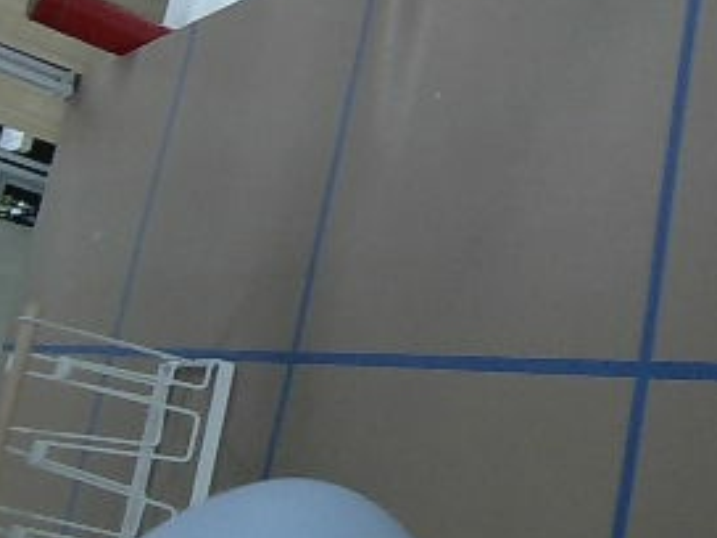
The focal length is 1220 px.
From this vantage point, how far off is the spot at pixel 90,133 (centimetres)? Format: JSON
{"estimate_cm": 151}
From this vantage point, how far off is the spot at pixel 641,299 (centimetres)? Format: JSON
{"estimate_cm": 66}
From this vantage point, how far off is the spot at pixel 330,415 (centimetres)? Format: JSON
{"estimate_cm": 89}
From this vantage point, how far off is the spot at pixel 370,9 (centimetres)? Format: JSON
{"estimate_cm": 101}
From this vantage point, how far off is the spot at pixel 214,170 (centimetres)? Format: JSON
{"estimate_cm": 118}
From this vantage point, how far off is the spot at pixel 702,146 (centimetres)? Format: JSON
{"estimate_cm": 65}
